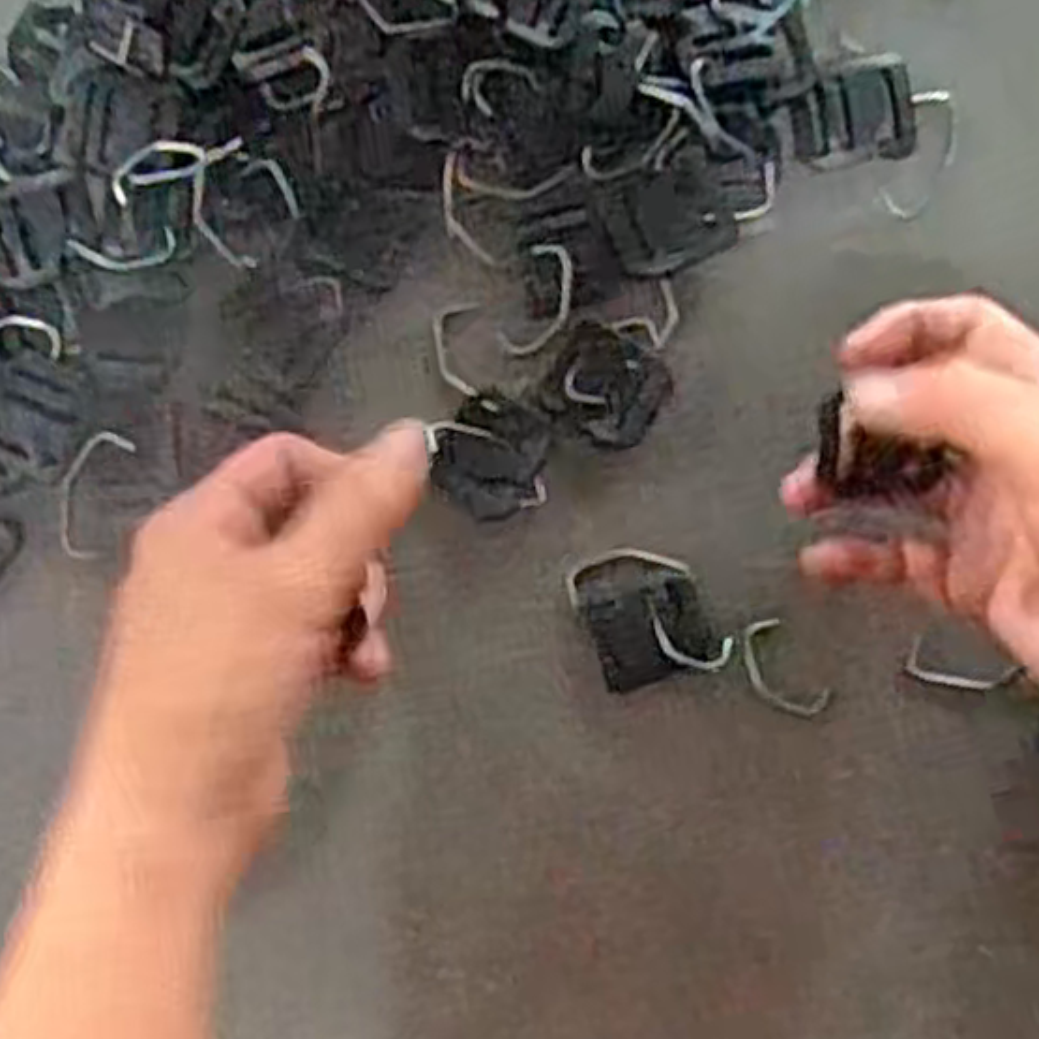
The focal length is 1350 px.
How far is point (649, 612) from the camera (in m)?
0.40
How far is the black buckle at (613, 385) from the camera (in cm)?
40.4
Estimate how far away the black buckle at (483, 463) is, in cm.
40.7
